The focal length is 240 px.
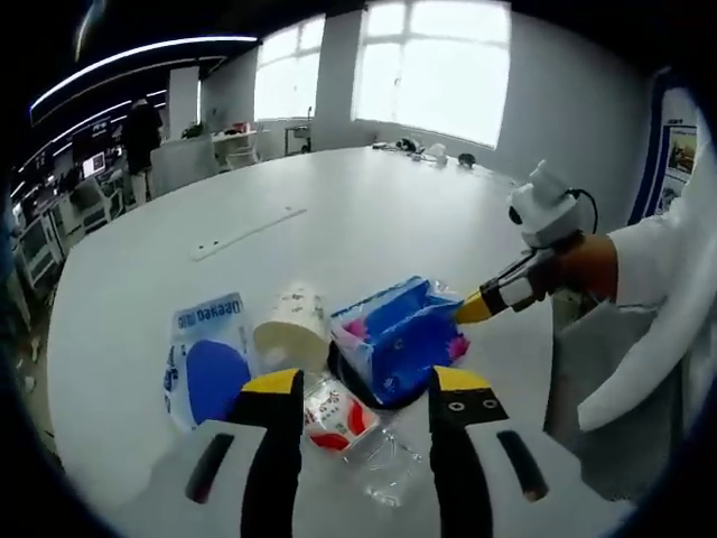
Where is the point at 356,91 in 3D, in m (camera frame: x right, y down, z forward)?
(-0.112, -2.147, 2.324)

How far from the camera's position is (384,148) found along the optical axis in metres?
1.53

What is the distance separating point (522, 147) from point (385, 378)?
7.738ft

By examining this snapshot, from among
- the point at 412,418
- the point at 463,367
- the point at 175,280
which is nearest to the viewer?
the point at 412,418

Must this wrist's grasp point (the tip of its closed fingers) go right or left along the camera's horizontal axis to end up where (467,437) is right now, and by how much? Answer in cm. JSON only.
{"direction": "right", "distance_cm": 3.5}

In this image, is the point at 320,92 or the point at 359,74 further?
the point at 320,92

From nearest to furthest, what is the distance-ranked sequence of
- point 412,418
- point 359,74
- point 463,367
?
1. point 412,418
2. point 463,367
3. point 359,74

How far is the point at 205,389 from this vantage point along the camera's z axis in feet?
0.56

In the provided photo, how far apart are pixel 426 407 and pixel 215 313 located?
26.1cm

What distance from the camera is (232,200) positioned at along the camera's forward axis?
1.896 ft

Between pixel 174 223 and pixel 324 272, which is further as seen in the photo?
pixel 174 223

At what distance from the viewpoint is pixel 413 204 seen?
2.104 ft

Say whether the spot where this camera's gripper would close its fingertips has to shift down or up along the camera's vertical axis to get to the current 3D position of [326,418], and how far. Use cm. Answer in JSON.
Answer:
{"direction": "down", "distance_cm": 5.8}

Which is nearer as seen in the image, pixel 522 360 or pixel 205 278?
pixel 522 360

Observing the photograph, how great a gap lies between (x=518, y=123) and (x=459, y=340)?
2302mm

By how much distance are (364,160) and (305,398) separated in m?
1.12

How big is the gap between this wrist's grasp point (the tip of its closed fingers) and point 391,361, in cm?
9.1

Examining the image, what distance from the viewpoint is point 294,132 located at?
2.68 metres

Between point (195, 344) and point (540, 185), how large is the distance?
0.41m

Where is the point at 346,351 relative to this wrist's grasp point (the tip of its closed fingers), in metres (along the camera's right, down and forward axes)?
(-0.015, 0.028, 0.085)

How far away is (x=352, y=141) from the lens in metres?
2.71

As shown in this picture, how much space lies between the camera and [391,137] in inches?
94.27

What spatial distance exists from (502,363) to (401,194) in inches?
22.82

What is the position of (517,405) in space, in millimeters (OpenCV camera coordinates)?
(173, 159, 195)

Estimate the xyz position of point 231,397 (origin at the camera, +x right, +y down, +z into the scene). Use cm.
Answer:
(-12.9, 12.5, 17.4)

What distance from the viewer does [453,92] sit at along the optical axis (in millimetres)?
1783

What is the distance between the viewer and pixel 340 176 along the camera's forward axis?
31.94 inches
